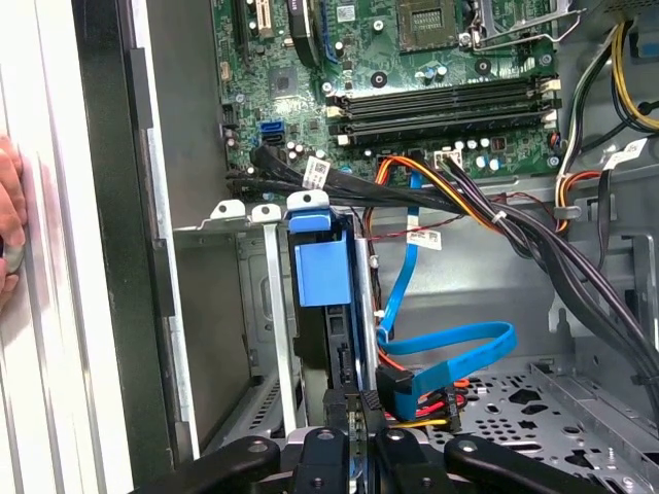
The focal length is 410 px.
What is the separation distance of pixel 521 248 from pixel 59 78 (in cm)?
38.8

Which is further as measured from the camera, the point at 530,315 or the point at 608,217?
the point at 530,315

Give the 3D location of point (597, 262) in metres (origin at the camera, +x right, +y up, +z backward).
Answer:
(0.154, -0.006, -0.230)

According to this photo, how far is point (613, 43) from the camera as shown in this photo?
27.1 cm

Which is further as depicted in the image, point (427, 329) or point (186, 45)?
point (427, 329)

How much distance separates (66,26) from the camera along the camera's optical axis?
1.118 feet

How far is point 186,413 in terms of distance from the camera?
0.170 m

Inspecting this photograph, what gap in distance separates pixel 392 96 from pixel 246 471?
0.881 ft

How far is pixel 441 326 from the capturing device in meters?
0.326

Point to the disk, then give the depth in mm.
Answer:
(321, 270), 171 mm

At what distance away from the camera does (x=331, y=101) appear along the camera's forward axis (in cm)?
28.9

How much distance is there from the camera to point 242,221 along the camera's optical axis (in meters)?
0.184

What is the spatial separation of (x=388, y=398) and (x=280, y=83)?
241 mm

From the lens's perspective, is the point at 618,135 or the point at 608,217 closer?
the point at 608,217

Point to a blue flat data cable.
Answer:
[476, 358]

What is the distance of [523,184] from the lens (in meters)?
0.303

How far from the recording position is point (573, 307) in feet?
0.658

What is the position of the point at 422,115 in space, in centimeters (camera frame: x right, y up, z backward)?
(7.0, 9.9, -29.6)

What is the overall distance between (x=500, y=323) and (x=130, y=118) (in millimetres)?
181
